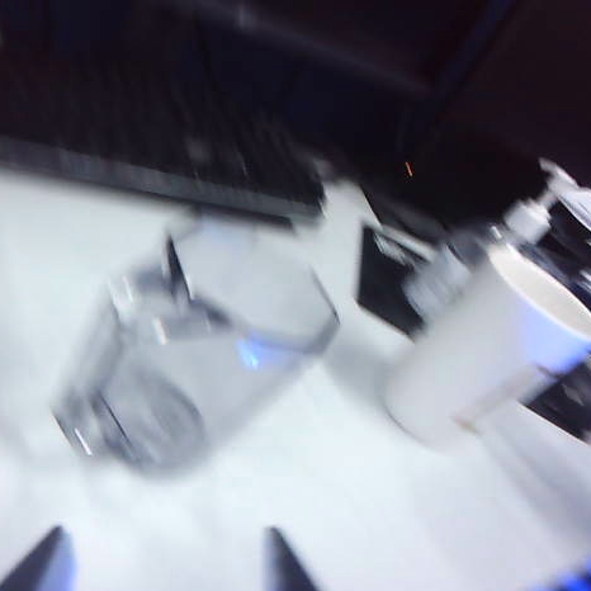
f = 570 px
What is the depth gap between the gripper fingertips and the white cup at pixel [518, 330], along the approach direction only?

About 21.7 centimetres along the axis.

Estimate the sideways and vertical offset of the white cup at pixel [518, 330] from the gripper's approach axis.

It's 17.5 centimetres right and 9.2 centimetres down in the gripper's frame.

